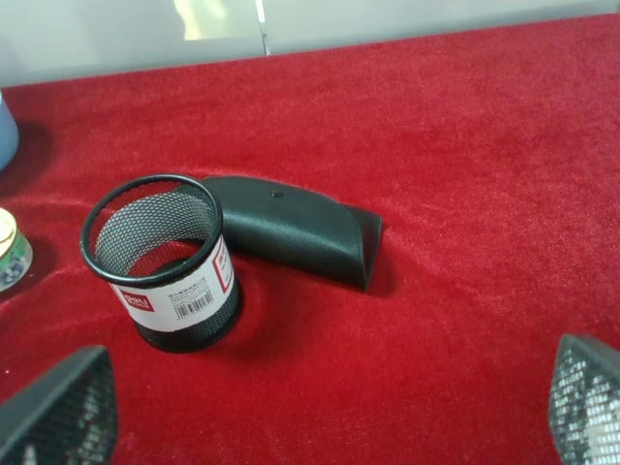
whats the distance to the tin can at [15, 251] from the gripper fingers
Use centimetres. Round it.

Approximately 41 cm.

